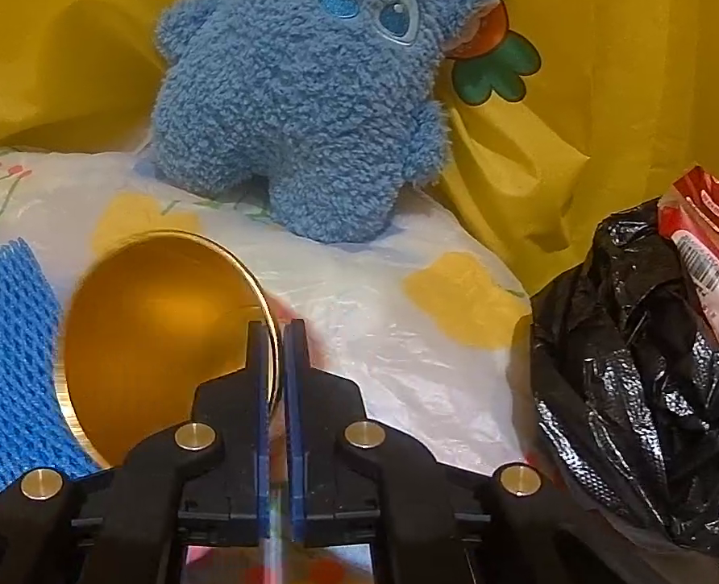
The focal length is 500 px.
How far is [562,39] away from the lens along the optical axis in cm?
27.5

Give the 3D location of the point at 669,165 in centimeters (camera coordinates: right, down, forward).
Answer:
(24.7, -8.6, 32.5)

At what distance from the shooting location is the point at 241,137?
0.28m

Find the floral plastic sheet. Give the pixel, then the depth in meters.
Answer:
(439, 337), 0.240 meters

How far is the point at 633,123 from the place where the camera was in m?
0.31

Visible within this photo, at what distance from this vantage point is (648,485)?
0.518 feet

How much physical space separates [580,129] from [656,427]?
0.23 metres

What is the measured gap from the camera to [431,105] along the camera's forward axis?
0.977ft

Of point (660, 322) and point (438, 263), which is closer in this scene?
point (660, 322)

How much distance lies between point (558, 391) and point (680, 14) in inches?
11.53

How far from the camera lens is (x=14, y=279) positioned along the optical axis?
0.639 ft

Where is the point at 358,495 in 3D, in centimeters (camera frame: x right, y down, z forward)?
(0.1, 3.3, 7.5)

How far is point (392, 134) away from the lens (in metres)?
0.29

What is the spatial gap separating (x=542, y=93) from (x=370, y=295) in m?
0.19

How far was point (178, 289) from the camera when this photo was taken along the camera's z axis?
0.14 meters

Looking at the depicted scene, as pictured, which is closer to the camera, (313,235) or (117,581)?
(117,581)

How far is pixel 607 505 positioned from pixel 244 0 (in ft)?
1.04

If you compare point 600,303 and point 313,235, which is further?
point 313,235
